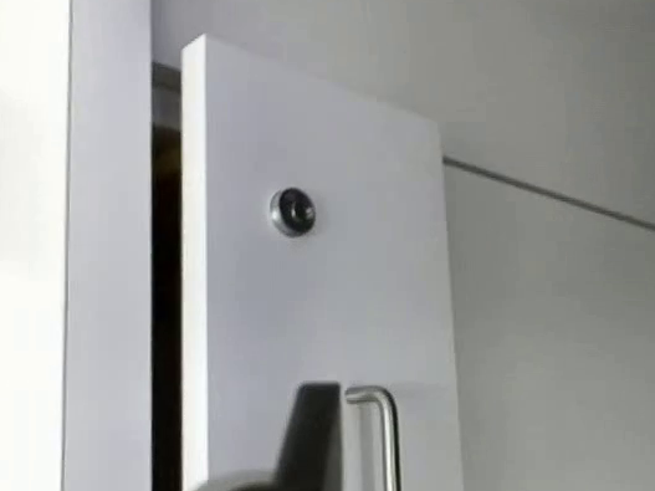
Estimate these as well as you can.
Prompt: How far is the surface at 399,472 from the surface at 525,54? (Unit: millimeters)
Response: About 399mm.

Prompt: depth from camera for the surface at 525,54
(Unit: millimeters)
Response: About 701mm.

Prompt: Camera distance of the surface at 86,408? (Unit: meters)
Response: About 0.373m.

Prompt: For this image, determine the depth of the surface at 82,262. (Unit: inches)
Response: About 15.3in.

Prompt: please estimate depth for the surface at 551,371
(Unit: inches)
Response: About 24.8in.

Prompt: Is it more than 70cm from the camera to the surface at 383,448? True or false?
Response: False.

